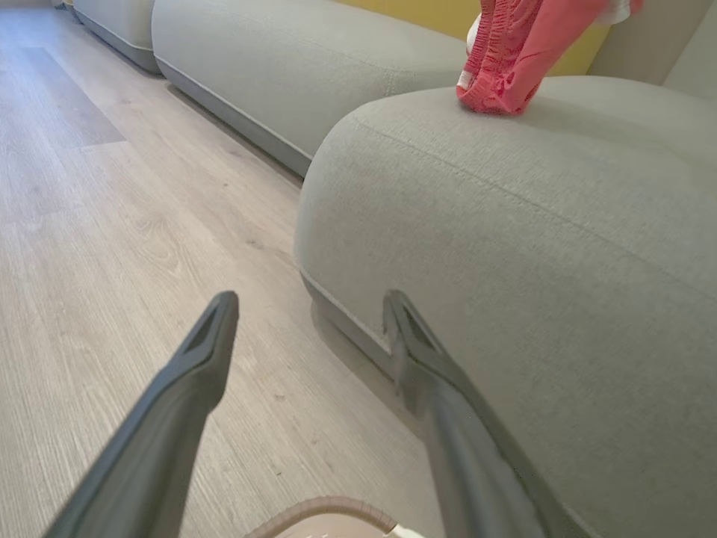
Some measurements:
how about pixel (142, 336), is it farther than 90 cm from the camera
nope
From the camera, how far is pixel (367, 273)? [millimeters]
424 mm, roughly.
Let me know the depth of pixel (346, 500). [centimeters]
28.2 cm.
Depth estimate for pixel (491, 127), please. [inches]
Roughly 15.2 in.
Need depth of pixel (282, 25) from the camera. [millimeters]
Close to 811 mm.
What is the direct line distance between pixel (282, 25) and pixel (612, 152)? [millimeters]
That's roughly 766 mm.
